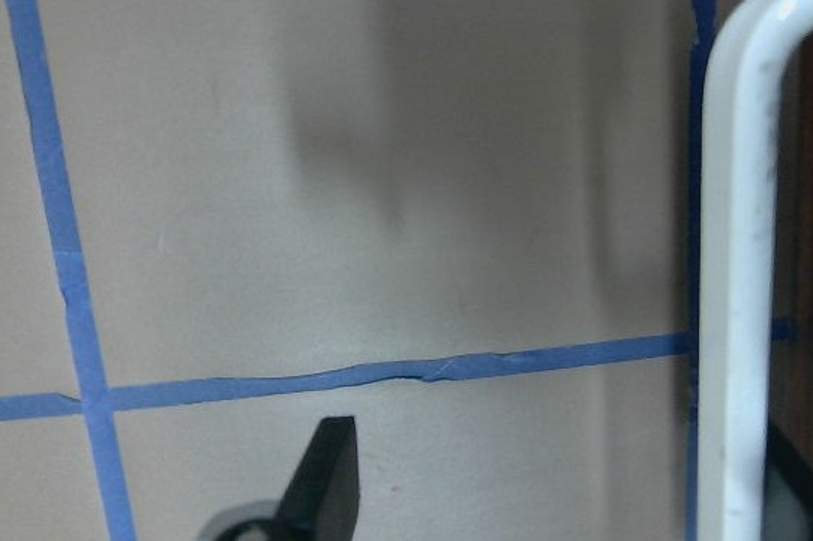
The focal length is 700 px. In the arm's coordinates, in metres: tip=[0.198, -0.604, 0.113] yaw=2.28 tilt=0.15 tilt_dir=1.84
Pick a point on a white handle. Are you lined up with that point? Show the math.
White handle: pixel (773, 20)
Going straight down, the gripper lands at: (475, 280)
Offset right in the image: about 0.048 m
Offset up in the image: about 0.093 m
Image right, in the arm's axes = (cos(yaw), sin(yaw)) = (cos(2.28), sin(2.28)) = (-0.651, 0.759)
Image up, in the arm's axes = (-sin(yaw), cos(yaw)) = (-0.759, -0.651)
Move = offset right * image right + offset up * image up = 0.048 * (-0.651, 0.759) + 0.093 * (-0.759, -0.651) = (-0.102, -0.024) m
Goal = tip + move = (0.198, -0.604) + (-0.102, -0.024) = (0.096, -0.628) m
Distance to move = sqrt((-0.102)^2 + (-0.024)^2) = 0.105 m
Lined up (within 0.02 m)? 0.105 >= 0.02, so no
